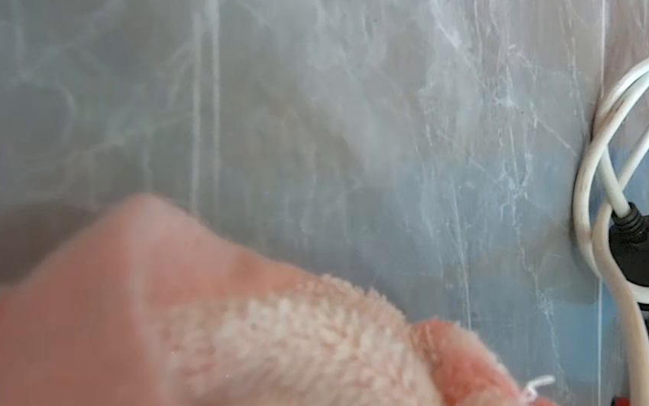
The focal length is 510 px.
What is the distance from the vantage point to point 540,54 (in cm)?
19.7

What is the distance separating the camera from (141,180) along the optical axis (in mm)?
96

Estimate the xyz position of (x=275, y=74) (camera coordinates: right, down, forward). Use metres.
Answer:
(-0.009, -0.025, 0.115)

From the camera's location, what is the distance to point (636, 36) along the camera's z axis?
0.28m

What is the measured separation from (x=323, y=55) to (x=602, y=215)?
0.535ft

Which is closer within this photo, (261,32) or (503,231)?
(261,32)

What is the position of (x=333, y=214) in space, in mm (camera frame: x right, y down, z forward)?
(3, 3, 124)

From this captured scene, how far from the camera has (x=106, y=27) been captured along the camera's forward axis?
94 mm

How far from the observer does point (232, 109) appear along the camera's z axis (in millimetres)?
108

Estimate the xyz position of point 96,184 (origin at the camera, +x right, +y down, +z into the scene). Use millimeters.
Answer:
(-35, -2, 92)

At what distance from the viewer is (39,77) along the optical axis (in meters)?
0.09

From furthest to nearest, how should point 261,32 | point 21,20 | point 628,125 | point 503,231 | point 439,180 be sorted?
point 628,125 → point 503,231 → point 439,180 → point 261,32 → point 21,20

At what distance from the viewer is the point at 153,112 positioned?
0.322ft

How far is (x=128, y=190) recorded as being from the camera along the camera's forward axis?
3.74 inches

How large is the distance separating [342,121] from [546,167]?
111 mm

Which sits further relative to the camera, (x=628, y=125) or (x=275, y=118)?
(x=628, y=125)

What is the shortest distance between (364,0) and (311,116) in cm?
3.4

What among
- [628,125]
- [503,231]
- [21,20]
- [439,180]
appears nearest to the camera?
[21,20]

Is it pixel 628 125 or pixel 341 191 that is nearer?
pixel 341 191

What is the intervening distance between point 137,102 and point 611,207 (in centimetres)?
20.8

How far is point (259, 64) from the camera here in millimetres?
113

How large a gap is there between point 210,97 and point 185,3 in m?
0.02
